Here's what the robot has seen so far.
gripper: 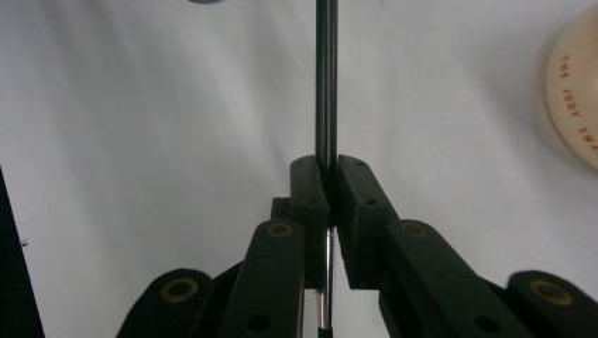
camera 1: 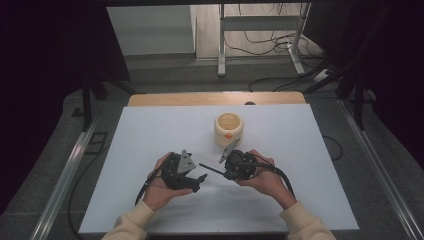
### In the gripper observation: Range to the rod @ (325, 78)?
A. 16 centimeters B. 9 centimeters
B

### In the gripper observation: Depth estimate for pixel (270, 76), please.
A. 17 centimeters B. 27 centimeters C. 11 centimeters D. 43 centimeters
A

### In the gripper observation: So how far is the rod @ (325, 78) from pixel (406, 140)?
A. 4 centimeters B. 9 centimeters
B

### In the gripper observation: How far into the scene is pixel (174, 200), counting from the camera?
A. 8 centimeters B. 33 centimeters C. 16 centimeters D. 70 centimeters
C

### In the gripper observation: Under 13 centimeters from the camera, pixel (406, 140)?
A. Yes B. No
B

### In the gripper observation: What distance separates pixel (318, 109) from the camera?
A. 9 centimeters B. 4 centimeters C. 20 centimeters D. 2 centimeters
A

